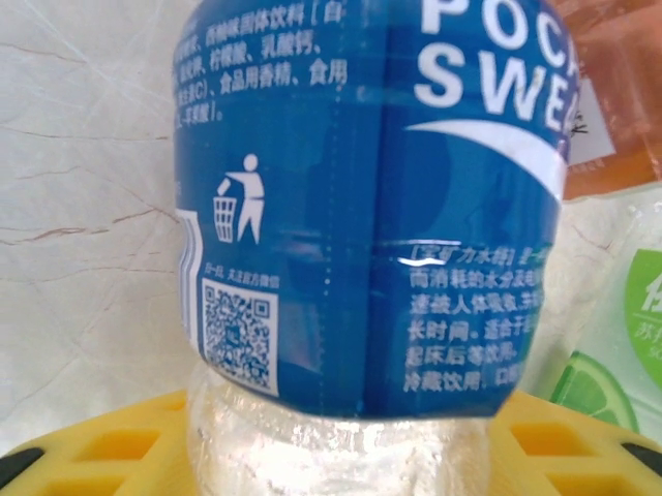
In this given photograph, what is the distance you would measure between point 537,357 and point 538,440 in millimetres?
76

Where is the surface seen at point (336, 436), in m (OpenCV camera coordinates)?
(0.002, 0.027, 0.057)

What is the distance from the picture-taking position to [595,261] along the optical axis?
5.27 inches

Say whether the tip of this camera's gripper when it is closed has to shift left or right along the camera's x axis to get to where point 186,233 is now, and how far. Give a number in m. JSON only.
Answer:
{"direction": "left", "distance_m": 0.024}

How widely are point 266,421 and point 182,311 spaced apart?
25 mm

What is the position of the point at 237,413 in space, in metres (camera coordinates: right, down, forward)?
(-0.013, 0.025, 0.062)

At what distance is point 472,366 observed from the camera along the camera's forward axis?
56 mm

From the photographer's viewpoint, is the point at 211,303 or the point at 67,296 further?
the point at 67,296

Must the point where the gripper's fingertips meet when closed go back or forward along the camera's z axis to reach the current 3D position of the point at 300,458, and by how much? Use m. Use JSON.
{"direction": "back", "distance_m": 0.035}

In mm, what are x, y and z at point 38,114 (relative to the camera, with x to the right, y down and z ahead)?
(-65, -31, 91)

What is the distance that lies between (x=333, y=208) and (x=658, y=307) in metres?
0.105

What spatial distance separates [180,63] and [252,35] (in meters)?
0.018

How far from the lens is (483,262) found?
2.15 inches

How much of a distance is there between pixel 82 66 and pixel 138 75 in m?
0.012

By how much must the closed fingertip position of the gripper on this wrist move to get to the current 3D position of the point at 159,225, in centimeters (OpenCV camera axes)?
(-4.2, -4.1, 0.8)

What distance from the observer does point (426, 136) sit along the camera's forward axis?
0.051m

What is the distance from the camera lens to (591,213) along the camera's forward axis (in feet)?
0.430

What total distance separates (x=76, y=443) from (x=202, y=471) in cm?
2.1

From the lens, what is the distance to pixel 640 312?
4.34 inches

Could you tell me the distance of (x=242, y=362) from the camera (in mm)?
59

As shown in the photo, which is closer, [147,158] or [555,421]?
[555,421]

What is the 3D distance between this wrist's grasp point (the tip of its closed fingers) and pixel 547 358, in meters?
0.084

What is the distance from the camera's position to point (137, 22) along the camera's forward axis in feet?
0.307

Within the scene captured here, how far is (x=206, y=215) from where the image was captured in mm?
61

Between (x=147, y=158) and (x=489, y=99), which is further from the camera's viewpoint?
(x=147, y=158)
